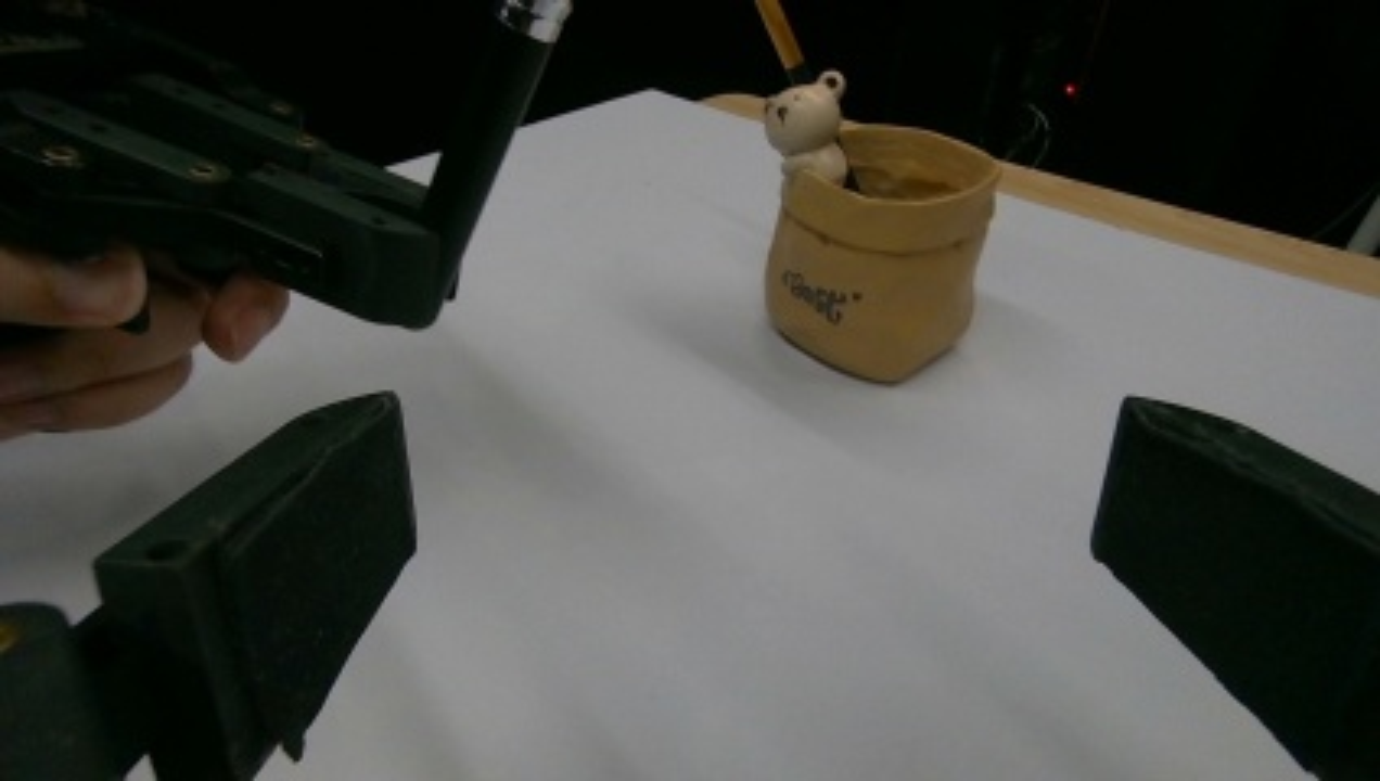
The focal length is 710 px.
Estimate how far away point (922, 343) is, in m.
0.268
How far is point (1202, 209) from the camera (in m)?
1.393
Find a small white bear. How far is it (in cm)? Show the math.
Location: (802, 118)
Edge pixels: (766, 129), (841, 126)
Size in pixels = √((841 - 766)² + (129 - 126)²) = 75 px
True size ≈ 2.6 cm
Distance = focal length × true size / size in pixels = 710 × 2.6 / 75 = 24.6 cm
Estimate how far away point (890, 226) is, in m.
0.238
